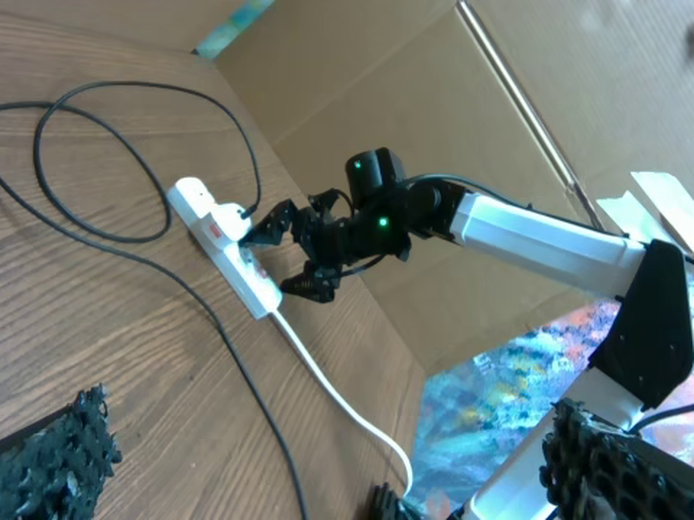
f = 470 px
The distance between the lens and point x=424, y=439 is 108.3 cm.
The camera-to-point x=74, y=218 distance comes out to 44.9 cm.
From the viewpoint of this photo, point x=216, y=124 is 80.9 cm away.
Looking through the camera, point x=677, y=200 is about 81.6 cm away.
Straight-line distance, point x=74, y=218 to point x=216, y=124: 41.1 cm.
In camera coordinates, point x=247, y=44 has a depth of 93.2 cm.
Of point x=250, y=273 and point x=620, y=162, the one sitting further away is point x=620, y=162.
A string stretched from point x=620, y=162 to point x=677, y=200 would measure 11.7 cm.
